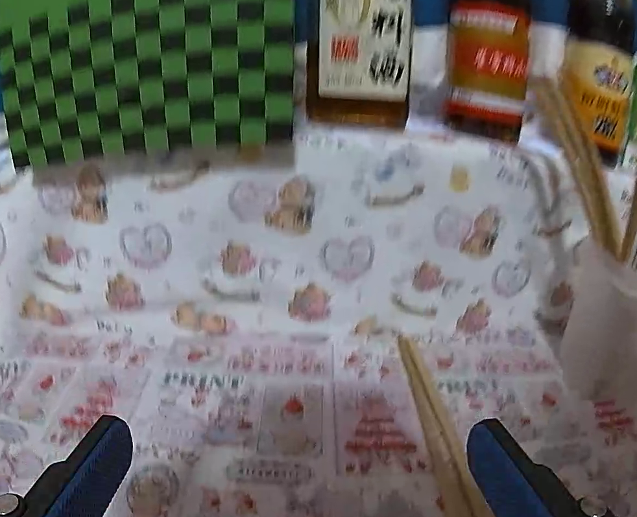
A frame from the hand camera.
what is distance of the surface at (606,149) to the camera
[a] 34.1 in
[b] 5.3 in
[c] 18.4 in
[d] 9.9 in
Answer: d
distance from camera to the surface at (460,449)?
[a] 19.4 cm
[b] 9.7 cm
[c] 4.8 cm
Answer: a
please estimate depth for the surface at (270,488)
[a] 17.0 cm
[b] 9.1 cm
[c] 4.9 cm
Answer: a
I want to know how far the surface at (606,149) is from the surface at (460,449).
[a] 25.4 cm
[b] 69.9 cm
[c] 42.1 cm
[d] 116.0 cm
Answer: a
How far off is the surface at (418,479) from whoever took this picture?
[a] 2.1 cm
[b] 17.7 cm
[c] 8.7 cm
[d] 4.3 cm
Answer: b
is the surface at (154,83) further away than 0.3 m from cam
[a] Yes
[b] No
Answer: b
